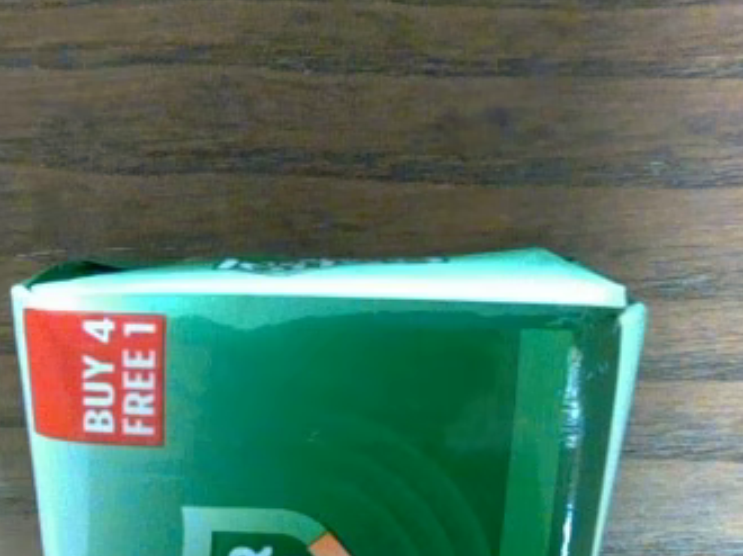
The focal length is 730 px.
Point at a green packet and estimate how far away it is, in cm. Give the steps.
Position in the image: (325, 426)
Edges: (43, 530), (604, 513)
Span in pixels = √((604 - 43)² + (530 - 513)²) = 561 px
Real span ≈ 5.1 cm
Distance = focal length × real span / span in pixels = 730 × 5.1 / 561 = 6.6 cm
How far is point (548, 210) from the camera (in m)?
0.08
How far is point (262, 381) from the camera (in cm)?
6.1
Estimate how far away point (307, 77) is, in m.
0.08
